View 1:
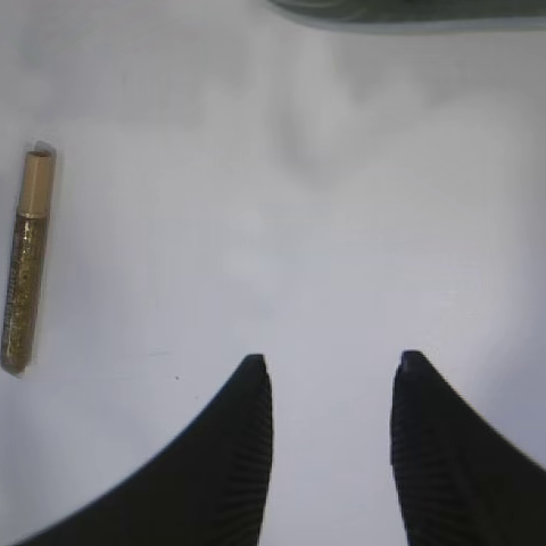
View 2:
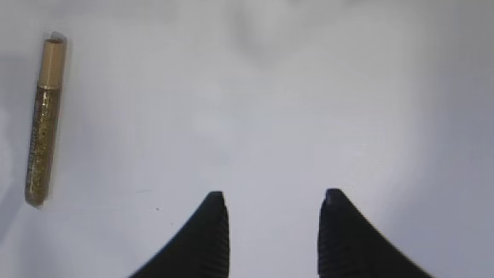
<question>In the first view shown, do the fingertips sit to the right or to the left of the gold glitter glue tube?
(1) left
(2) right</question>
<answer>2</answer>
